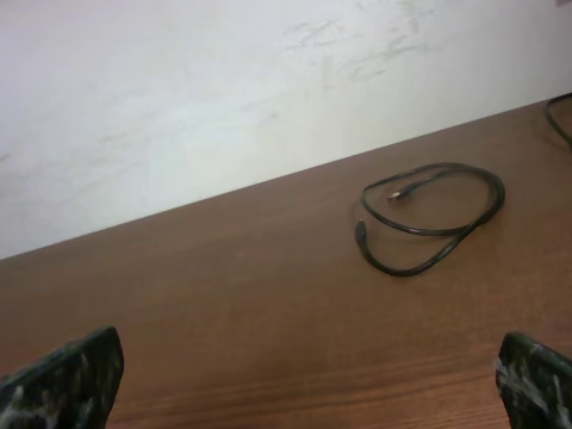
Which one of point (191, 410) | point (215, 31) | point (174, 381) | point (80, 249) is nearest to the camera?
point (191, 410)

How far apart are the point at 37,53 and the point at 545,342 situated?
27.41 inches

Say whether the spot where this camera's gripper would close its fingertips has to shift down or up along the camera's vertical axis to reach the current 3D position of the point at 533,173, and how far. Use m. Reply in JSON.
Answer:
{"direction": "up", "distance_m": 0.080}

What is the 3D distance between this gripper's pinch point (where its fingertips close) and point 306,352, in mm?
237

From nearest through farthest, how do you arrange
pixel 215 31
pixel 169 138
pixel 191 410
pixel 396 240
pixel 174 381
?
pixel 191 410, pixel 174 381, pixel 396 240, pixel 215 31, pixel 169 138

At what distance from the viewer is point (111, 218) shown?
0.707m

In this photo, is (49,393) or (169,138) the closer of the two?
(49,393)

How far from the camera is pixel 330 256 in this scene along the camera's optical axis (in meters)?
0.415

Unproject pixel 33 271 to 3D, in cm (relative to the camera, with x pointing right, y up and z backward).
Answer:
(-41.8, -9.4, -67.0)

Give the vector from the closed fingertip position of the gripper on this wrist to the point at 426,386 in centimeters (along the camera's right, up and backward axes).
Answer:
(8.8, -8.2, -16.0)

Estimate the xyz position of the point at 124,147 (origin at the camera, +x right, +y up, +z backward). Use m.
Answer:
(-0.257, 0.108, -0.635)

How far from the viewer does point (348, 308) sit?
342mm

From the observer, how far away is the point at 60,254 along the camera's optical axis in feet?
2.264

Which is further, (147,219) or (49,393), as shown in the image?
(147,219)

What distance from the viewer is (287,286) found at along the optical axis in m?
0.398

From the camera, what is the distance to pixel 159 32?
1.784 feet

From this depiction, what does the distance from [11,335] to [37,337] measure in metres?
0.057

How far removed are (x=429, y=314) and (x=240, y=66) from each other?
1.402 ft

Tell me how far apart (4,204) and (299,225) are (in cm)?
55.4

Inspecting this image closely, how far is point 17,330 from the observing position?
20.39 inches

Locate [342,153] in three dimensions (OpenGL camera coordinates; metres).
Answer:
(0.091, 0.098, -0.613)

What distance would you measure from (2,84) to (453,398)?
70.8cm

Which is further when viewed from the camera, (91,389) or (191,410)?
(191,410)

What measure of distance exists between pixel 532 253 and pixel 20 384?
1.172 ft

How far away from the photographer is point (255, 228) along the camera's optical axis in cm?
52.5

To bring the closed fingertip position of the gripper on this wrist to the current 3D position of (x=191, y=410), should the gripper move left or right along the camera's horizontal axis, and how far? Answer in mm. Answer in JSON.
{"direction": "left", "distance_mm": 81}

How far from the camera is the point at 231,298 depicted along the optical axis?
0.416 m
